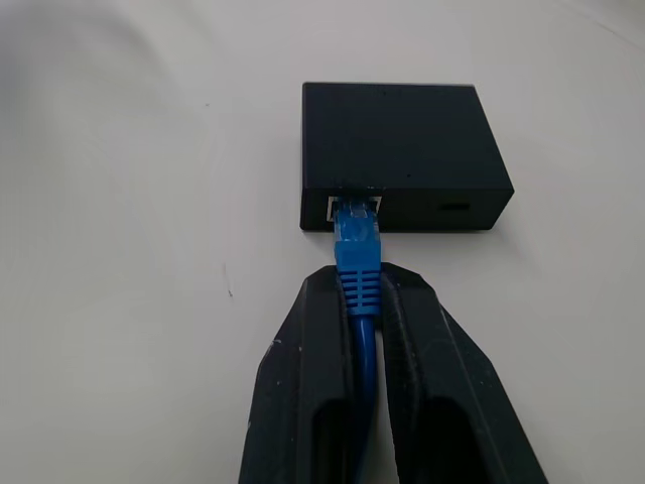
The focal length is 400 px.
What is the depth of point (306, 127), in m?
0.11
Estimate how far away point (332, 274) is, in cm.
8.7
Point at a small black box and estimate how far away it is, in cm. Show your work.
Location: (400, 154)
Opposite edges: (301, 157), (501, 157)
Span in pixels = 501 − 301 = 200 px
Real span ≈ 5.4 cm
Depth = focal length × real span / span in pixels = 400 × 5.4 / 200 = 10.8 cm
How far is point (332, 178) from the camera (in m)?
0.10
